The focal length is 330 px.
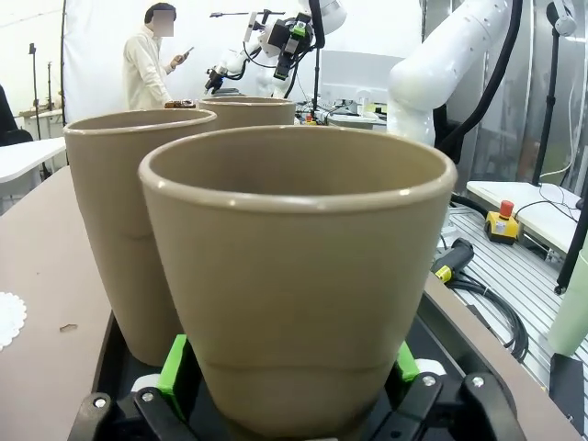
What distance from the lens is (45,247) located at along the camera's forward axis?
32.9 cm

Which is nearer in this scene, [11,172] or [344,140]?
[344,140]

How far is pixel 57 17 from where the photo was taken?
133.31 inches

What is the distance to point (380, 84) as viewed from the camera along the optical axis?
81.61 inches

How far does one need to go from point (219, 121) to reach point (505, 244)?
77.4 centimetres

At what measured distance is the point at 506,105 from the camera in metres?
2.545

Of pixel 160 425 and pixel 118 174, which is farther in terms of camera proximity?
pixel 118 174

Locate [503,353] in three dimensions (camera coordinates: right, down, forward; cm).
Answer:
(17.4, 10.6, 22.1)

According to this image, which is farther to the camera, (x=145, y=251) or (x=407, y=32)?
(x=407, y=32)

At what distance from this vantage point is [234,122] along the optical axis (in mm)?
249

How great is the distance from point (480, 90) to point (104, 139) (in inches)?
142.81

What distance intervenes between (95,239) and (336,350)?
0.144m

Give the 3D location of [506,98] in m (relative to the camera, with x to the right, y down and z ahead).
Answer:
(2.021, -1.176, 2.526)

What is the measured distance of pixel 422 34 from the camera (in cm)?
311.9

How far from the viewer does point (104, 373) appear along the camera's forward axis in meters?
0.175

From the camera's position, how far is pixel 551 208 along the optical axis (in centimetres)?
82.1

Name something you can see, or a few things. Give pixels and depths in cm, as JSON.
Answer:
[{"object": "red button", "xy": [507, 208], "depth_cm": 72.2}]

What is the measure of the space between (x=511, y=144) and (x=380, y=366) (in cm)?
332.6
